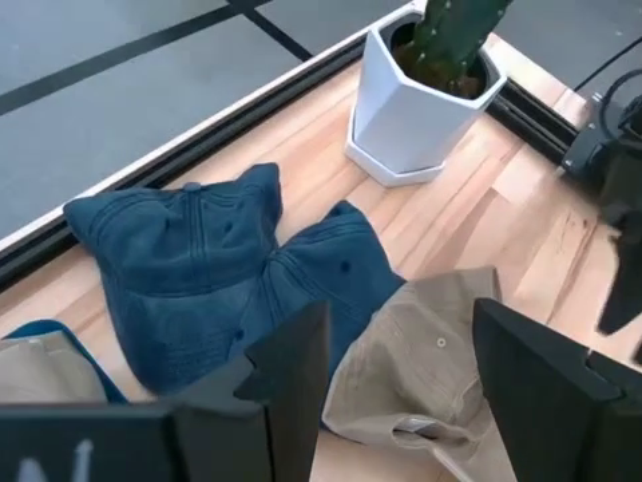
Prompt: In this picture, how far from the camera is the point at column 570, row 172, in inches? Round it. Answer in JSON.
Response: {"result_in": 22}

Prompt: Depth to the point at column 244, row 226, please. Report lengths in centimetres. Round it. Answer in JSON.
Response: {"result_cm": 37}

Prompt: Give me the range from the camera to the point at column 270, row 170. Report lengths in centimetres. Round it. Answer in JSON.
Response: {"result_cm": 41}

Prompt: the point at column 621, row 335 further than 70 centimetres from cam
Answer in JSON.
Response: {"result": false}

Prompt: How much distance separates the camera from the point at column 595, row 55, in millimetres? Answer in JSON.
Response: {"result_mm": 2469}

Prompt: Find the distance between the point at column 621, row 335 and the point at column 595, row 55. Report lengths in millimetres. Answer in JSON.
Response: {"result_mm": 2708}

